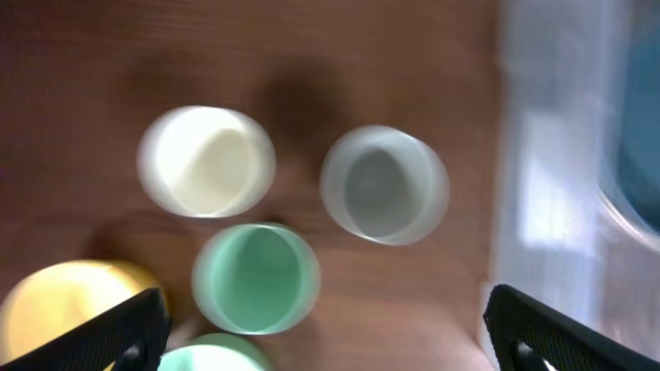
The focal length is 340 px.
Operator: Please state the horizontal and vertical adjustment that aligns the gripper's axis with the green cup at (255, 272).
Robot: Left by 7.0 cm and down by 13.7 cm.
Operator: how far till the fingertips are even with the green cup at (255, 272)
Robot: 17.3 cm.
